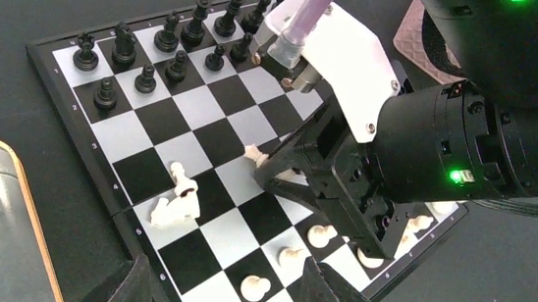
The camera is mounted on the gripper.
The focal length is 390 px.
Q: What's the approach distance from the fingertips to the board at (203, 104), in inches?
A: 8.3
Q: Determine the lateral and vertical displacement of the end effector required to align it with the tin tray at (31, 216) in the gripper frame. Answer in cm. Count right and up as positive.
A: (-9.7, -3.9)
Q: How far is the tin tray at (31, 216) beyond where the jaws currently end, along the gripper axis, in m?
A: 0.082
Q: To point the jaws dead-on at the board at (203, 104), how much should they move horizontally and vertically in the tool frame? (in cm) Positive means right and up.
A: (-2.1, -2.6)
